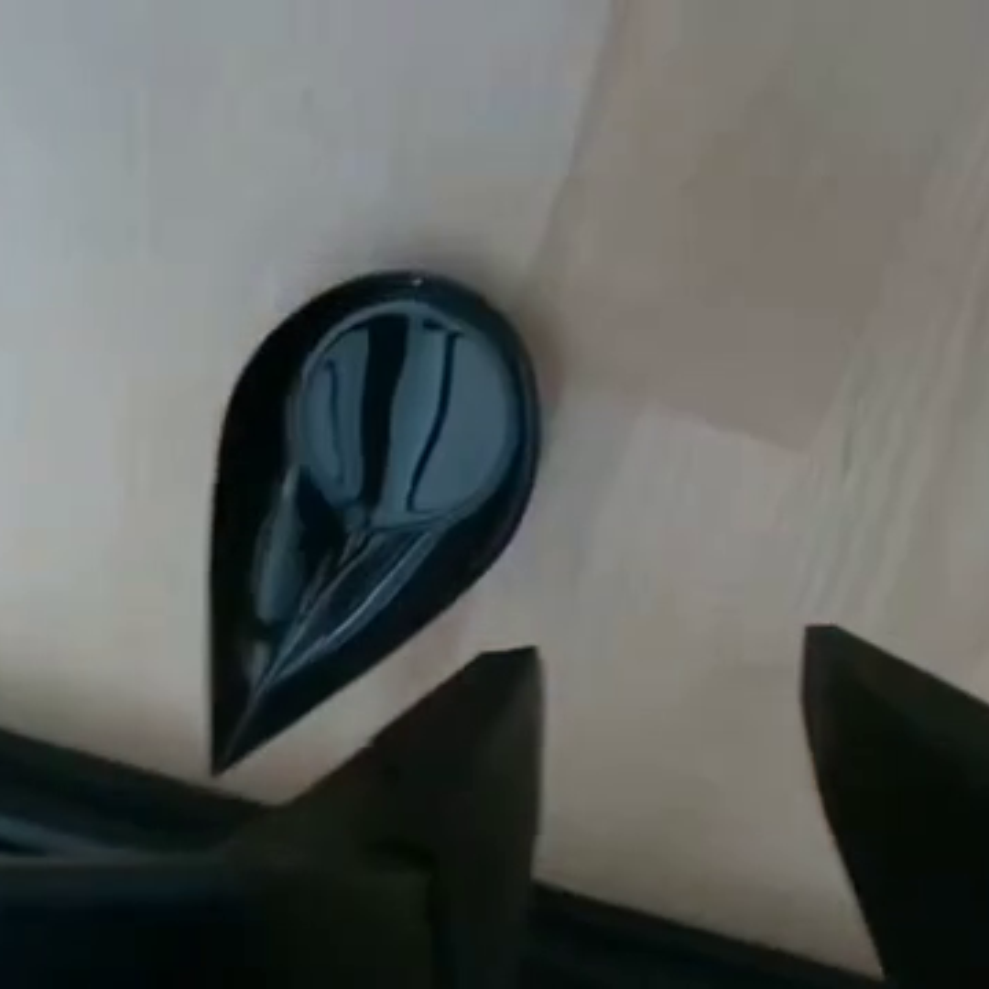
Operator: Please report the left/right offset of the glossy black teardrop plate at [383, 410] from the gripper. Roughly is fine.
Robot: I'd say 4 cm left.
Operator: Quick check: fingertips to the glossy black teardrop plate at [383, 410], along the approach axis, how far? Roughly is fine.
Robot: The glossy black teardrop plate at [383, 410] is 5 cm ahead.
